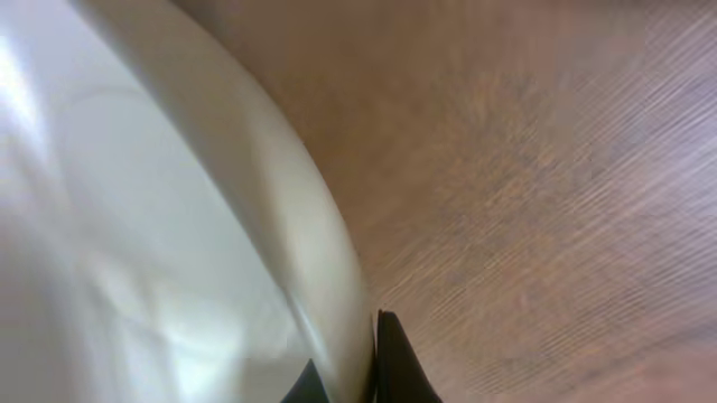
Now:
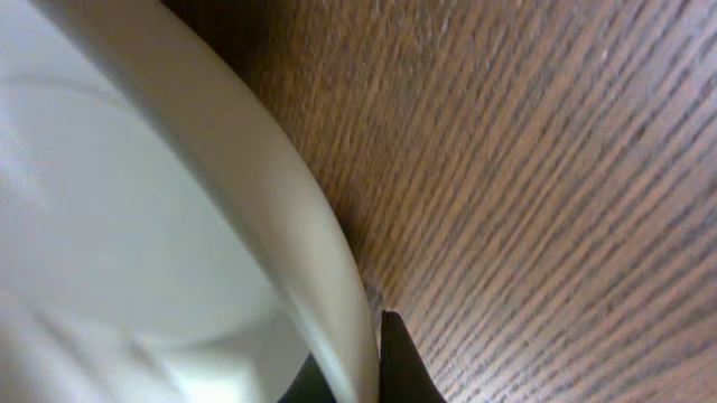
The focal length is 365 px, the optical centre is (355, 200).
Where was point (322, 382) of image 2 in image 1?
on the gripper
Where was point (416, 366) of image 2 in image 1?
on the gripper
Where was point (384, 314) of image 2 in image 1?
on the gripper
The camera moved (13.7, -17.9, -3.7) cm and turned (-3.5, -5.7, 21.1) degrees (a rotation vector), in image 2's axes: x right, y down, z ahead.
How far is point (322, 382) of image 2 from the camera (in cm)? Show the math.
In image 1: it moves with the camera, so can't triangulate
Estimated depth ≈ 6.1 cm
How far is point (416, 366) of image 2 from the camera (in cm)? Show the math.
In image 1: it moves with the camera, so can't triangulate
Estimated depth ≈ 6.6 cm
